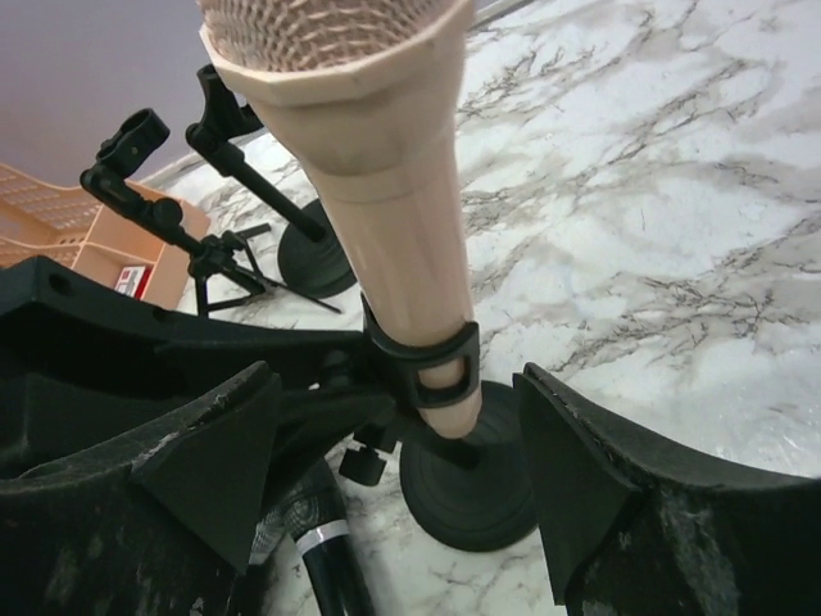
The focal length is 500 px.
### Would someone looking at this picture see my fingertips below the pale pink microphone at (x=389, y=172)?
Yes.

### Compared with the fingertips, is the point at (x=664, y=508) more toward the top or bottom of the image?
Bottom.

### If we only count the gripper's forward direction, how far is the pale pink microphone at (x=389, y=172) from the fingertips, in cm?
Approx. 0.6 centimeters.

